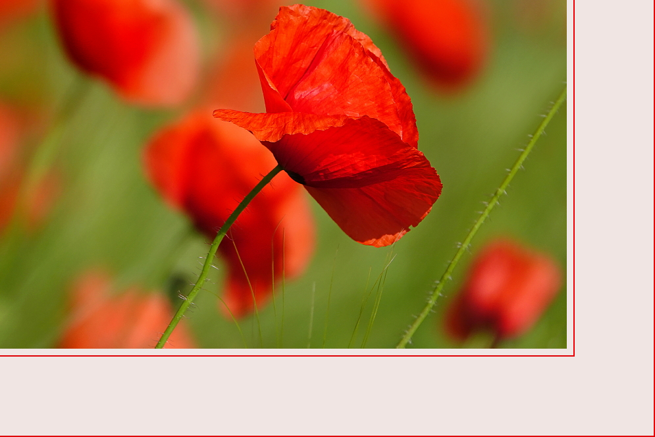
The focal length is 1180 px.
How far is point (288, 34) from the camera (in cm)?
30.4
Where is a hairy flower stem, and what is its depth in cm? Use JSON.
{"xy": [480, 220], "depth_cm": 31.4}
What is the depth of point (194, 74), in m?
0.419
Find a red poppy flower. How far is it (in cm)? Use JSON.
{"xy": [341, 124], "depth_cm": 28.9}
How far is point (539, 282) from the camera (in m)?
0.422
